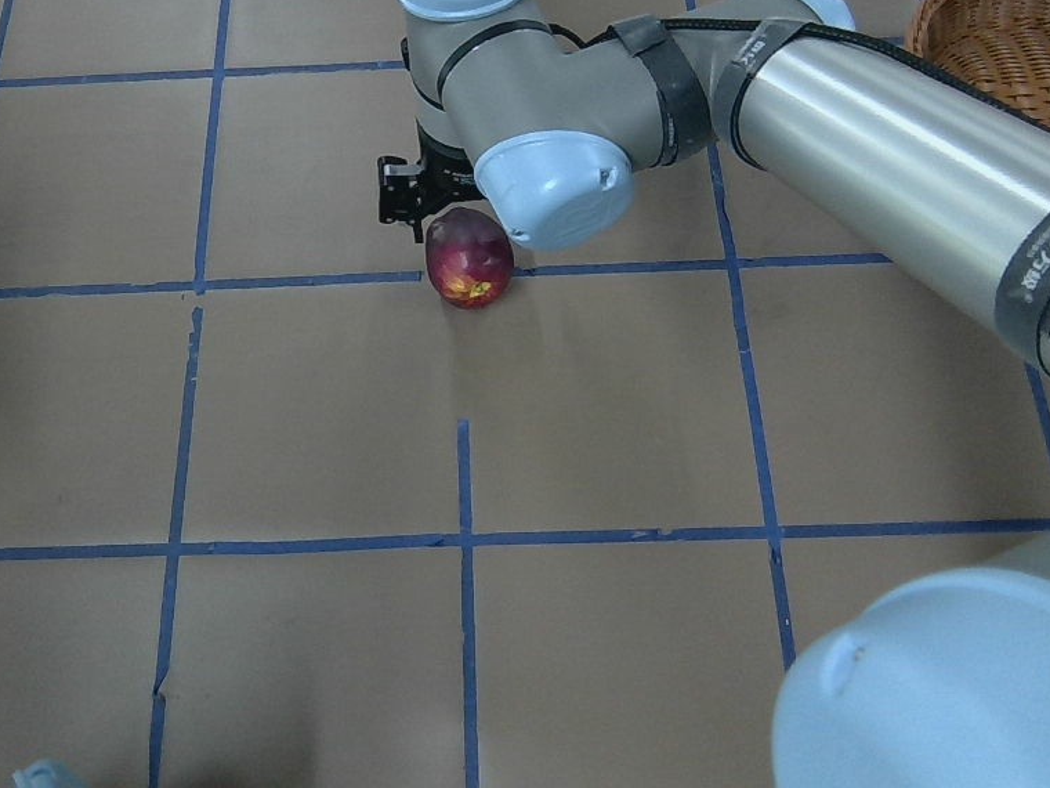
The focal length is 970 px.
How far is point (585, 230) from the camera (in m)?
0.536
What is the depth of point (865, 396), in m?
0.816
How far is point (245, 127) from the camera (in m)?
0.961
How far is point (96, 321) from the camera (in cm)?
88.5
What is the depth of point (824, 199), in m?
0.445
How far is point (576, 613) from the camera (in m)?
0.757
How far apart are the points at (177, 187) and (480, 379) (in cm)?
35.7
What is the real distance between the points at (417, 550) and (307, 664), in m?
0.121
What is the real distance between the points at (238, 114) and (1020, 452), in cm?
77.0
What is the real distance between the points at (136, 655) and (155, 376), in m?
0.234
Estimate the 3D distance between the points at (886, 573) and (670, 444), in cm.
18.9
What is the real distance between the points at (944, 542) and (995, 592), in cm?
62.9
